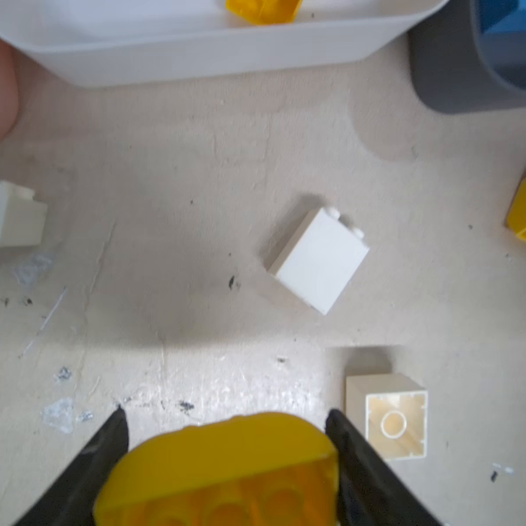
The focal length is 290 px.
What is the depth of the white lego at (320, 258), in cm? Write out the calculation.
Actual size ~ 3.9 cm
Edge pixels: (295, 294), (344, 225)
Size in the image = sqrt((344 - 295)**2 + (294 - 225)**2) = 85 px
Distance = focal length * actual size / size in the image = 290 * 3.9 / 85 = 13.3 cm
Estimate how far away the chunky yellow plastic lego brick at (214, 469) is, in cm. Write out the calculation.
Actual size ~ 5.7 cm
Edge pixels: (113, 469), (337, 469)
Size in the image = 337 - 113 = 224 px
Distance = focal length * actual size / size in the image = 290 * 5.7 / 224 = 7.4 cm
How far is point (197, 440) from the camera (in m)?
0.081
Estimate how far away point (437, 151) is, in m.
0.161
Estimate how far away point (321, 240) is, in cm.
14.0
